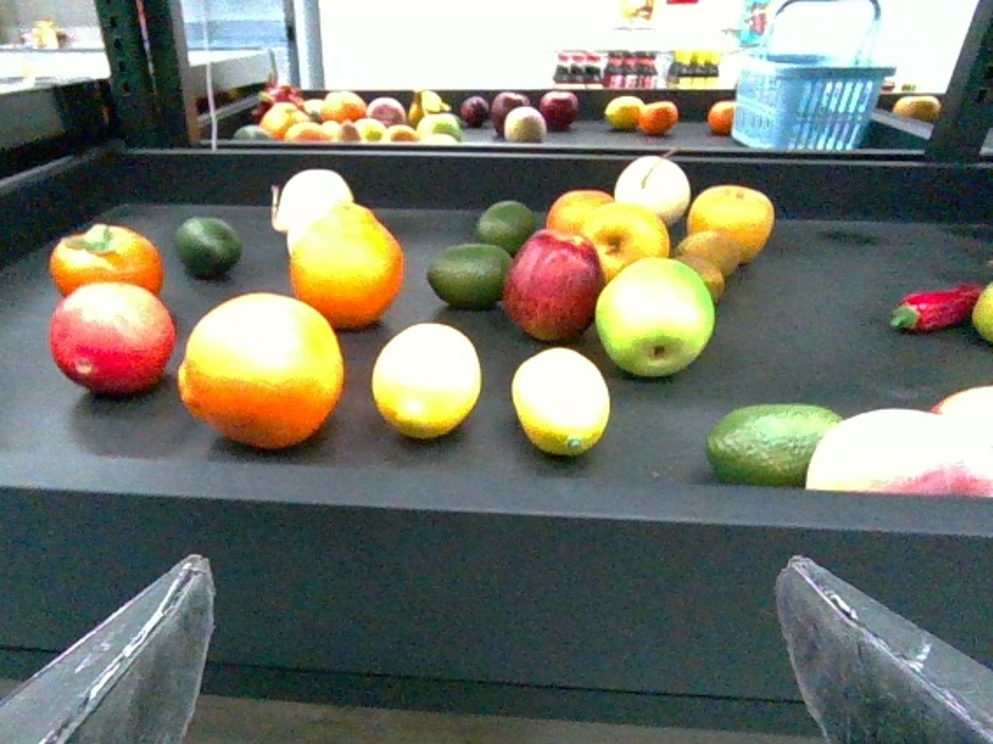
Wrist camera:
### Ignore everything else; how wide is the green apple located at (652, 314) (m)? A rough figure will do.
Approx. 0.09 metres

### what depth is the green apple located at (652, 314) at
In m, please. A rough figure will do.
Approx. 0.49 metres

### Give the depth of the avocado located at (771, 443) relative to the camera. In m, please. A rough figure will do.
Approx. 0.37 metres

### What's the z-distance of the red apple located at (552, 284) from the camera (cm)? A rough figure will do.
Approx. 54 centimetres

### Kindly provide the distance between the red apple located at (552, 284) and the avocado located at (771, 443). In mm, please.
Approx. 226 millimetres

